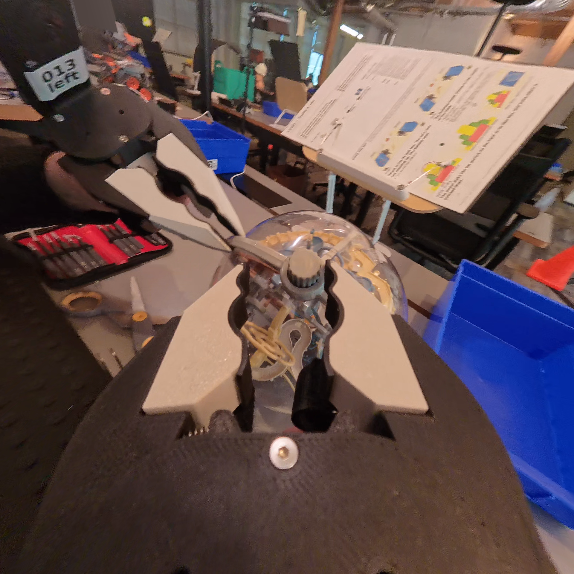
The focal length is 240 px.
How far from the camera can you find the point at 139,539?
39mm

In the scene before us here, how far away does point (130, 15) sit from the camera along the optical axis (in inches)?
175.54

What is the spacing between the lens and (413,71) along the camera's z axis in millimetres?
491

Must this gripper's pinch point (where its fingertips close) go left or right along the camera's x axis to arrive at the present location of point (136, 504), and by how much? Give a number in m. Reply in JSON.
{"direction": "left", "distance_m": 0.027}

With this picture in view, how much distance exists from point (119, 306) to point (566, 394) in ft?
2.089

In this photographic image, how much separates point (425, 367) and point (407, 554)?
45 millimetres

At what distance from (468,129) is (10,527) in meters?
0.712

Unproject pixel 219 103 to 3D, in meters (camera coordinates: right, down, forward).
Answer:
(-0.694, -1.886, 2.481)

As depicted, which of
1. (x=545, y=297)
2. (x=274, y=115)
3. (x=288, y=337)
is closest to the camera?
(x=288, y=337)

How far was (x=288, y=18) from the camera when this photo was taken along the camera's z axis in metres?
1.901

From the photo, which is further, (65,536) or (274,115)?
(274,115)

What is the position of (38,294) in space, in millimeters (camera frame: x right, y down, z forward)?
(-316, 10, 306)

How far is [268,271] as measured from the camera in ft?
0.556

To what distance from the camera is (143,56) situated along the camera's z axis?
3.325 metres

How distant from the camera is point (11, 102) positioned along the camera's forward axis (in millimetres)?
598

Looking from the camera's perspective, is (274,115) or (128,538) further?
(274,115)

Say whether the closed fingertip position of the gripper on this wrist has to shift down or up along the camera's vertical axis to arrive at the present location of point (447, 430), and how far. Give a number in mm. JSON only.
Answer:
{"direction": "down", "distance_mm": 49}

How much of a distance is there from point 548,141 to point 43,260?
1.552 m

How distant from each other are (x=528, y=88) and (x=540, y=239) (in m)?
1.191

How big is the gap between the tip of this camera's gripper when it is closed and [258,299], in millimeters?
37

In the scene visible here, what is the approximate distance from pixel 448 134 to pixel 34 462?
68.0cm

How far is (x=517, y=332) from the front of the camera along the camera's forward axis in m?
0.422

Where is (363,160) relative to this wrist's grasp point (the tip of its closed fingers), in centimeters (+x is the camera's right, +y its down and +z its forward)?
(15.1, -23.8, 32.7)

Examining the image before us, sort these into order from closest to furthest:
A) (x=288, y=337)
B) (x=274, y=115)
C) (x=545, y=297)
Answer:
(x=288, y=337)
(x=545, y=297)
(x=274, y=115)

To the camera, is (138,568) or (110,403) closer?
(138,568)

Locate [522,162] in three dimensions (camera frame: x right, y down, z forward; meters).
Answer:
(0.926, -0.489, 0.946)

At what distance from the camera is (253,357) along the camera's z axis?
0.181 m
